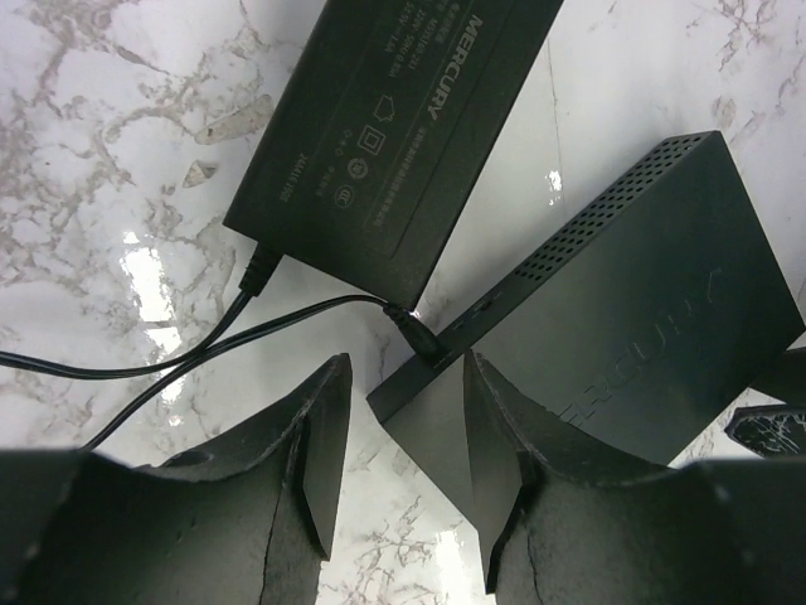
(1) What is the forward (approach-axis) distance from the jaw tips to the smaller black adapter box at column 396, row 103? Use a full sentence.
Solution: Along the gripper's pointing direction, the smaller black adapter box at column 396, row 103 lies ahead of the fingertips by 44mm.
(2) side-to-side offset of the smaller black adapter box at column 396, row 103 from fingertips
Use a full sentence.
Solution: The arm's lateral step to align the jaws with the smaller black adapter box at column 396, row 103 is 2mm to the left.
